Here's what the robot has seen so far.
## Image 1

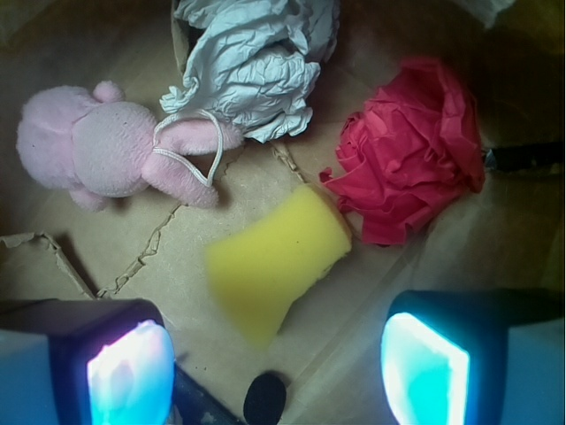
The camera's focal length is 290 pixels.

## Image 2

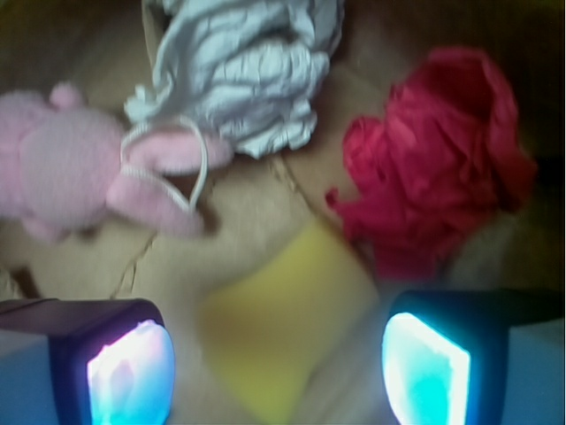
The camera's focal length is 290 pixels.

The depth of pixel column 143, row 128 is 7 cm.
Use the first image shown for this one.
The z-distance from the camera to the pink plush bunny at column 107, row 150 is 10 cm.
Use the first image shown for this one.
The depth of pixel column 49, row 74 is 13 cm.
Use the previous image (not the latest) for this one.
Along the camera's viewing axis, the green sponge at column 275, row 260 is 10 cm out.
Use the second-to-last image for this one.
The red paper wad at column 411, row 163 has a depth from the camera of 9 cm.
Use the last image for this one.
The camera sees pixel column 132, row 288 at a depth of 11 cm.
